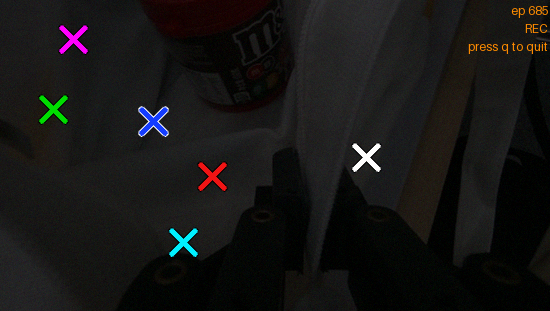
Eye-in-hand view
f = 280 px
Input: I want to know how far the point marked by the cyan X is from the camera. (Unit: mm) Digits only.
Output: 116
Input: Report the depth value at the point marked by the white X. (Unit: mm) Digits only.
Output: 142
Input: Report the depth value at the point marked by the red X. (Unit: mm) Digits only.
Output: 131
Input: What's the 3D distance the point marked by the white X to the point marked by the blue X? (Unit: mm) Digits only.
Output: 123
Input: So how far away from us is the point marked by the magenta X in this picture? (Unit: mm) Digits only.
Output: 146
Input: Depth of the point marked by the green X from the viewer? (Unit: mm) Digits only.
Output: 144
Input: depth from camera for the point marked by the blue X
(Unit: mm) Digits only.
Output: 168
